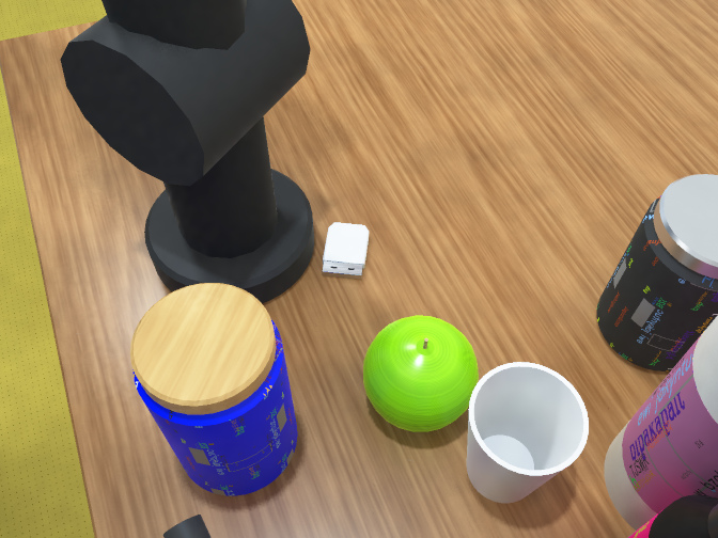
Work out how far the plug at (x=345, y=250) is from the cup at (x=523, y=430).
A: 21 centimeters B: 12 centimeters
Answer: A
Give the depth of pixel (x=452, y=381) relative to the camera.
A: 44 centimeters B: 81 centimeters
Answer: A
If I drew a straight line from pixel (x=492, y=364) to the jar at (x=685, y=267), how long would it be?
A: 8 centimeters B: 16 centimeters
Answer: B
